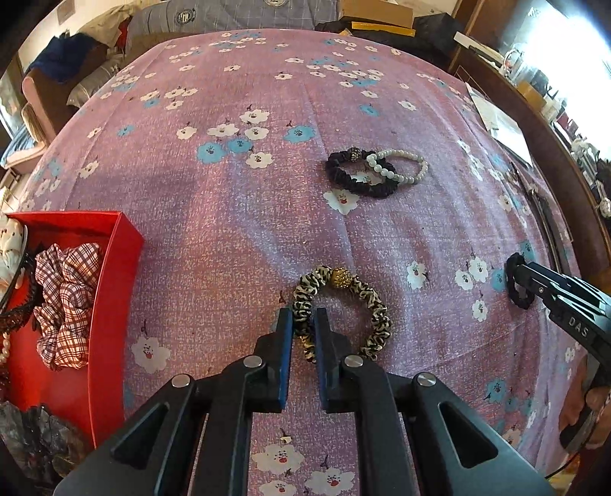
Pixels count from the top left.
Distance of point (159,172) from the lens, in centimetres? Looks like 15.5 cm.
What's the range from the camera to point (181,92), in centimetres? Estimated at 20.4 cm.
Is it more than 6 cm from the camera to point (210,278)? yes
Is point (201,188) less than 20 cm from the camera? yes
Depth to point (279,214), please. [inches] About 6.0 in.
